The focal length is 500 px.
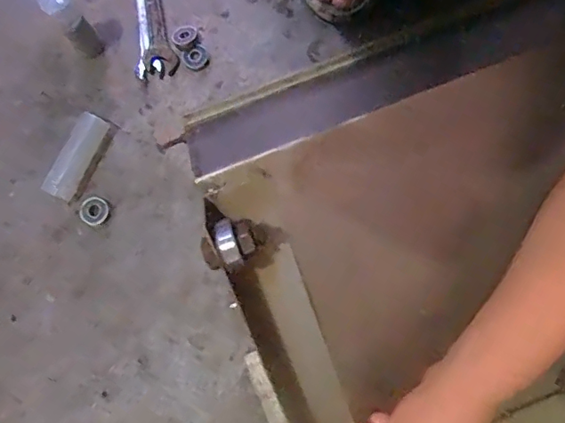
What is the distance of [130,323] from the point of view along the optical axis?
21.70 inches

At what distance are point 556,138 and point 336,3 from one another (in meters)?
0.33

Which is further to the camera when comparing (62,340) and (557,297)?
(62,340)

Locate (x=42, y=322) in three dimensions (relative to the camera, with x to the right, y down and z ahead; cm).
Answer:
(-26.4, 12.1, 55.1)

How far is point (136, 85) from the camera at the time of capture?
2.015 ft

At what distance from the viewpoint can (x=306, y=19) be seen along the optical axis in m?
0.60

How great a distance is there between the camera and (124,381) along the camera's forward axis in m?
0.54

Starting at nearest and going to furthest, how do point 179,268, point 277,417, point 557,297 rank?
point 557,297
point 277,417
point 179,268

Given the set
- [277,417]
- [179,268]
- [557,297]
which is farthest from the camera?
[179,268]

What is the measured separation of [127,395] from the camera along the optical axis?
0.54m

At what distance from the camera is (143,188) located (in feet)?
1.85

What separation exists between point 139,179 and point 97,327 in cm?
16.7

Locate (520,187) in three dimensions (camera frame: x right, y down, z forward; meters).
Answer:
(0.172, -0.019, 0.367)

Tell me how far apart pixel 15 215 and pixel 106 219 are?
111mm

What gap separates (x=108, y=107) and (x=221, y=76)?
0.484 feet

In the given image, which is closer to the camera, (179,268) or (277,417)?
(277,417)

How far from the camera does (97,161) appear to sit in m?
0.58

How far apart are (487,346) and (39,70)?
57.2 cm

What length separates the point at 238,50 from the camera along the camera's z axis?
1.964 feet

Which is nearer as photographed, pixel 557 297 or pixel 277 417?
pixel 557 297

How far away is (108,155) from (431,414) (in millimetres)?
452

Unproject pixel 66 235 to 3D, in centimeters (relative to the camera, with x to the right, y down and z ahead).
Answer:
(-25.0, 2.7, 57.3)

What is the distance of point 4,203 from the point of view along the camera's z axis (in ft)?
1.90
